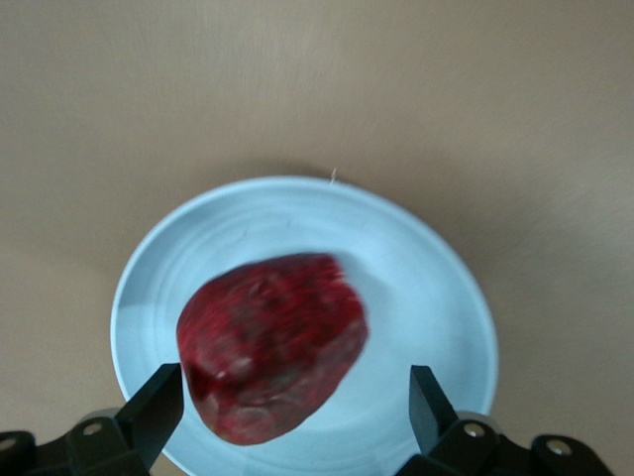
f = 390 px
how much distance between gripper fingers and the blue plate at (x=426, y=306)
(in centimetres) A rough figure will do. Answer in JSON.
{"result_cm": 8}
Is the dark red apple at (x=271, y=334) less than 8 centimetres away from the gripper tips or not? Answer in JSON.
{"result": true}
